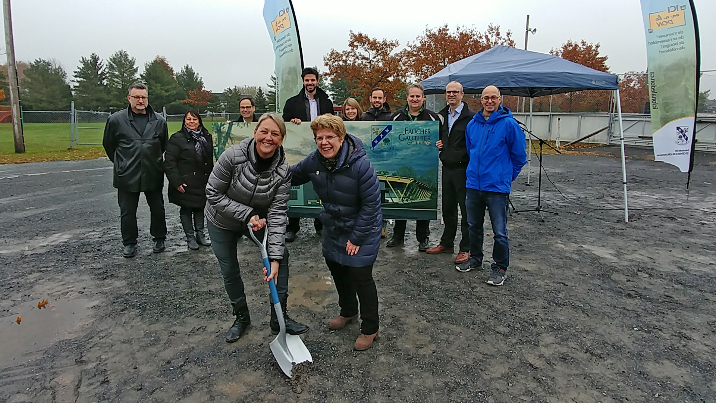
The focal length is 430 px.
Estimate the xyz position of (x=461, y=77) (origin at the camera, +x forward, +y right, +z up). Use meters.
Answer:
(6.57, 1.59, 1.90)

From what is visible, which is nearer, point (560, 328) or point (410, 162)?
point (560, 328)

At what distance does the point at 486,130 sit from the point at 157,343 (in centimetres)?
333

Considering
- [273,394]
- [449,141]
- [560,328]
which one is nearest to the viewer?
[273,394]

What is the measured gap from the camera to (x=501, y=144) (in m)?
4.02

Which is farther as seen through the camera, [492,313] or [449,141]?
[449,141]

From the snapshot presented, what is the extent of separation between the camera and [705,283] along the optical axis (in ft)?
13.7

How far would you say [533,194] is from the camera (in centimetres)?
877

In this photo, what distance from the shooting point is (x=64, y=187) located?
364 inches

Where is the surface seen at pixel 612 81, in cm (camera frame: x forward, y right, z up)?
(623, 372, 174)

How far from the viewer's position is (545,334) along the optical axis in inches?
127

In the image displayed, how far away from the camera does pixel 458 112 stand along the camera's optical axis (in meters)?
4.75

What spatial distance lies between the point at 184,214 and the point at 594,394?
455 cm

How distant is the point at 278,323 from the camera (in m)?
3.10

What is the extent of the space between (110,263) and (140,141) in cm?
138

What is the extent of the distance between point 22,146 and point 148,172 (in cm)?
1416

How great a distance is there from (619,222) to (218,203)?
603 centimetres

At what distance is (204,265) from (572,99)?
22.4 metres

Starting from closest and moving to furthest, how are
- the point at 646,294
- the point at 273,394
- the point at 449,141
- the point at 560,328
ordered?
the point at 273,394, the point at 560,328, the point at 646,294, the point at 449,141

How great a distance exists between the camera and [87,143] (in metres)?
18.1

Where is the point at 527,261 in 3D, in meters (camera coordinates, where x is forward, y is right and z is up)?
(4.82, 1.91, -0.68)

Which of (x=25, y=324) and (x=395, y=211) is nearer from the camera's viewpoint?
(x=25, y=324)

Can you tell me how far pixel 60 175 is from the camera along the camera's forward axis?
428 inches
